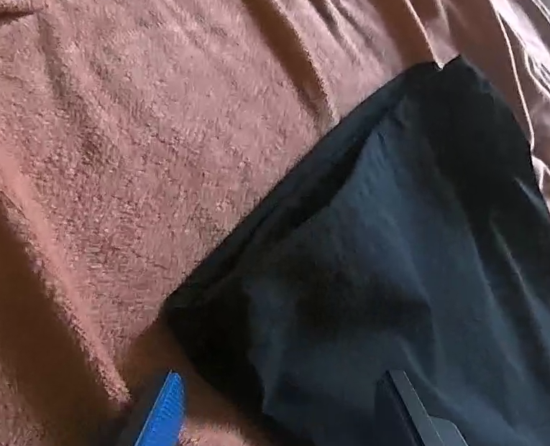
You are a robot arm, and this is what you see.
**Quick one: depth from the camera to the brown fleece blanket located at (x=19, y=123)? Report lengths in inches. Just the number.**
4.6

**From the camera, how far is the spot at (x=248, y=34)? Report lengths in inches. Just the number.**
7.6

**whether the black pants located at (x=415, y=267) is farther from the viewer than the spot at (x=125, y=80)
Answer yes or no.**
Yes

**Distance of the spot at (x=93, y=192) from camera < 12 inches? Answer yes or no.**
Yes

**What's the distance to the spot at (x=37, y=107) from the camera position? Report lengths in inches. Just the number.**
4.8

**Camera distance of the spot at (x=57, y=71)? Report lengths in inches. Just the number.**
5.2

